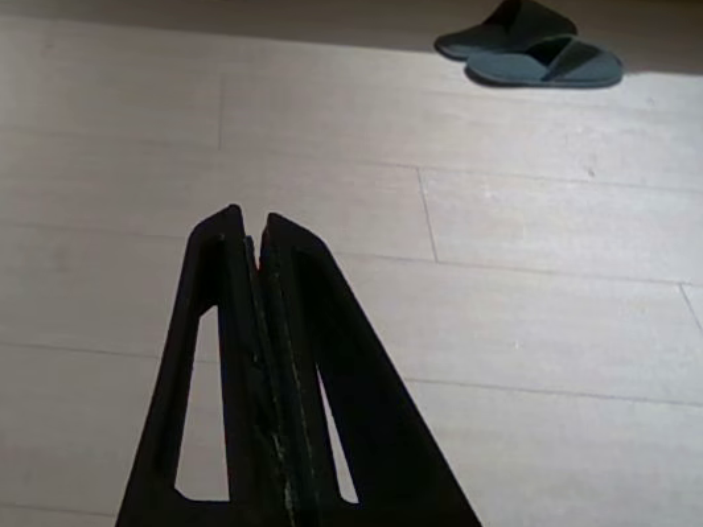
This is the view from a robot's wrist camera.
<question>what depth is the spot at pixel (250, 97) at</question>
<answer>1.30 m</answer>
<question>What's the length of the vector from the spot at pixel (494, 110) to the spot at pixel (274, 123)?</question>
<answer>0.36 m</answer>
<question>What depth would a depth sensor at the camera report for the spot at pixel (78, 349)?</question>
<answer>0.90 m</answer>
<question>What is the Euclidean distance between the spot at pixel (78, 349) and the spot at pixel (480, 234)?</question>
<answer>0.55 m</answer>
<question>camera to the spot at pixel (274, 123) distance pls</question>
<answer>1.27 m</answer>
